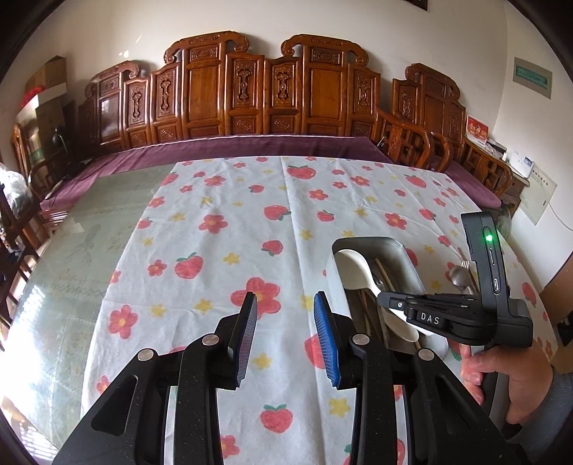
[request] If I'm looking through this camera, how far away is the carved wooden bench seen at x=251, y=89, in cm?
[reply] 101.6
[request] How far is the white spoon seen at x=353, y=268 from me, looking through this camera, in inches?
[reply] 11.6
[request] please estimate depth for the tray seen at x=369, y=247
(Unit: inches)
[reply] 13.2
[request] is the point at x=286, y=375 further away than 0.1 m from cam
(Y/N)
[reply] Y
